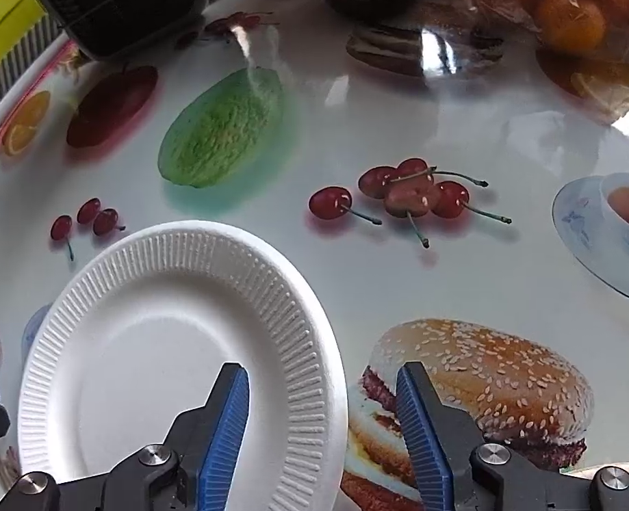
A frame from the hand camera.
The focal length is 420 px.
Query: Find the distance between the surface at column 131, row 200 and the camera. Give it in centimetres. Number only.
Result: 22.4
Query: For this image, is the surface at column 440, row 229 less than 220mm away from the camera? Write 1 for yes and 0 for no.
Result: 1
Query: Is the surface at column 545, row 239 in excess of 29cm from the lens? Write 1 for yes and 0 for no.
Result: 0
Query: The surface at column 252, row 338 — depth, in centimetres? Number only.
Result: 16.2
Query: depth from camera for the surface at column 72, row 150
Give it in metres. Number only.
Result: 0.266
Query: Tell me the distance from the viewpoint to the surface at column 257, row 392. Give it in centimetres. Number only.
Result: 15.5
